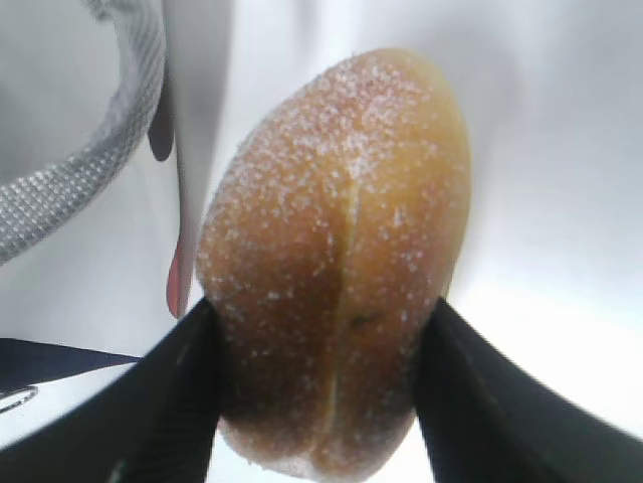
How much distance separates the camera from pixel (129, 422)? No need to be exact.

~7 cm

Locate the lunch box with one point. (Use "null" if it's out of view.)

null

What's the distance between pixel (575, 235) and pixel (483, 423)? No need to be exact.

~12 cm

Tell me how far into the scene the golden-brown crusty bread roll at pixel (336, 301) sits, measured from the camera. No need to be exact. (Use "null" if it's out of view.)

~9 cm

